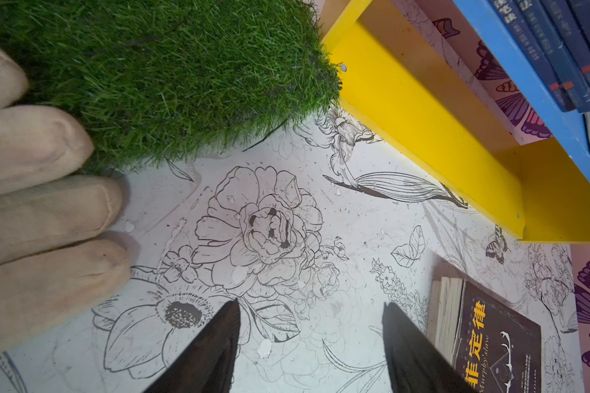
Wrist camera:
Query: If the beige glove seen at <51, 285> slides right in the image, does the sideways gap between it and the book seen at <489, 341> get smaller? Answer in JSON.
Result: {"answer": "yes"}
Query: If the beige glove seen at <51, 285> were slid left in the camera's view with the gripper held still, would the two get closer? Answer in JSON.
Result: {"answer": "no"}
